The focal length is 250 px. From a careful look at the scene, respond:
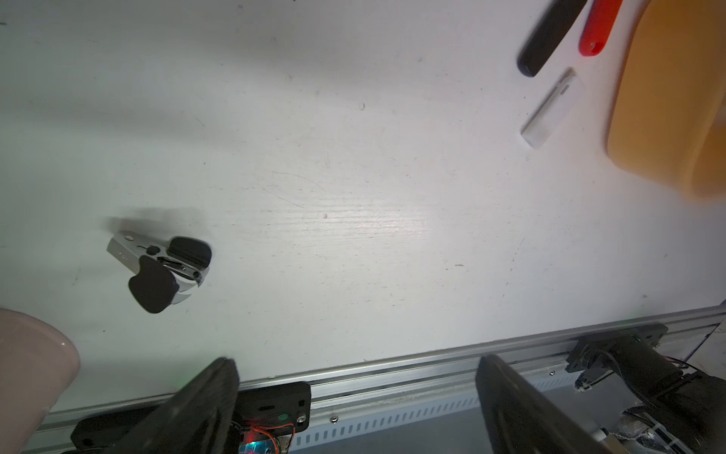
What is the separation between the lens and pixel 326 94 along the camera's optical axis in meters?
0.16

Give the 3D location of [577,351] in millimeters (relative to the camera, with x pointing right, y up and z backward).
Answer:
(336, -184, -392)

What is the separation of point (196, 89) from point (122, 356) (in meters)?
0.20

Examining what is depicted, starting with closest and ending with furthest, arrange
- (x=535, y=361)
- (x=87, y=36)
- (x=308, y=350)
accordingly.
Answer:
(x=87, y=36), (x=308, y=350), (x=535, y=361)

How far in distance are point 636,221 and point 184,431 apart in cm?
43.7

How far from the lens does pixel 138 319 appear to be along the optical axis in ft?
0.62

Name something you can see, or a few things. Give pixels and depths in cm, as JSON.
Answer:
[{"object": "black staple remover", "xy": [161, 266], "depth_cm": 14.4}]

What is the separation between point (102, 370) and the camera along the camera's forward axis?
201 mm

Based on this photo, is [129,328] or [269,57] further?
[129,328]

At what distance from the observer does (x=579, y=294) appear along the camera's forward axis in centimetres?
33.4

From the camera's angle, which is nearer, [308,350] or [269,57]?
[269,57]

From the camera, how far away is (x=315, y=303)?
0.746 ft

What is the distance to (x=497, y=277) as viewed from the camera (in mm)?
277

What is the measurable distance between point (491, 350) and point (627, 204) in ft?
0.73

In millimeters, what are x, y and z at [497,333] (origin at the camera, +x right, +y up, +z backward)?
(175, -129, -323)

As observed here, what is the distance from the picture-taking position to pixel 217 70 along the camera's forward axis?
0.14 meters

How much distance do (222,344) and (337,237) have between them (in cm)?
13.5

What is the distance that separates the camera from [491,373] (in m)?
0.09
